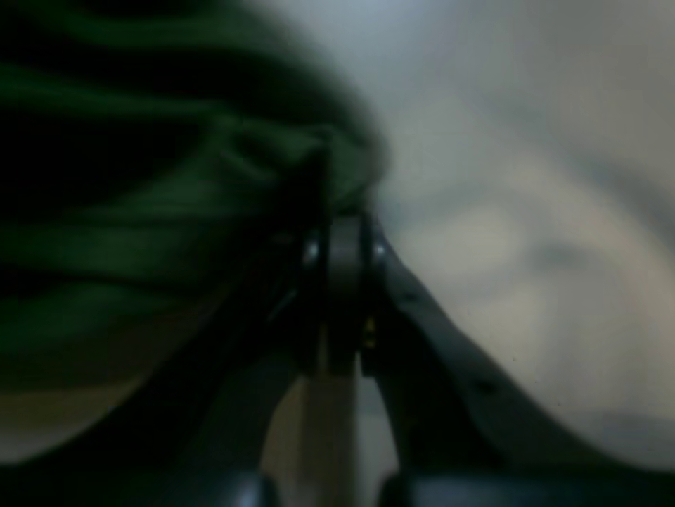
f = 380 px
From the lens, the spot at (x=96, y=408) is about 4.7 inches away.
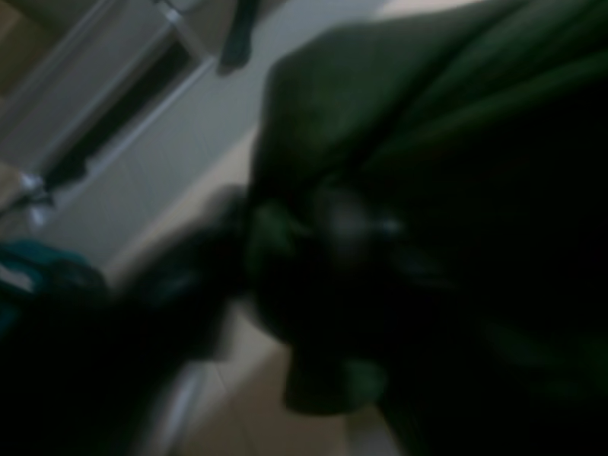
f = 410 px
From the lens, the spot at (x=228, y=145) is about 12.7 inches away.
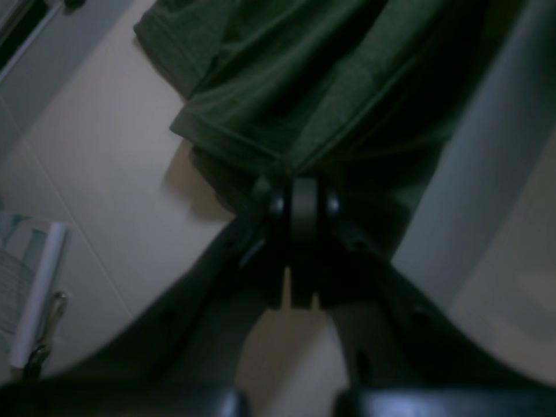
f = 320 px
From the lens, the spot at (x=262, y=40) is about 8.6 inches away.
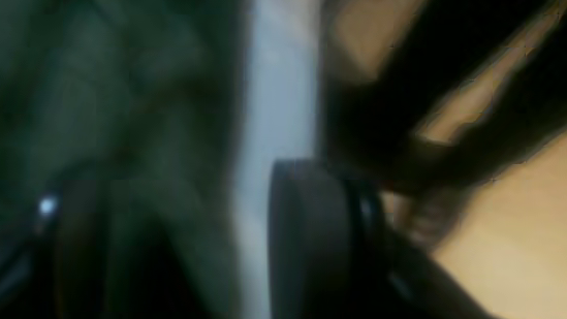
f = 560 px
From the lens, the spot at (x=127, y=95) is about 8.3 inches away.
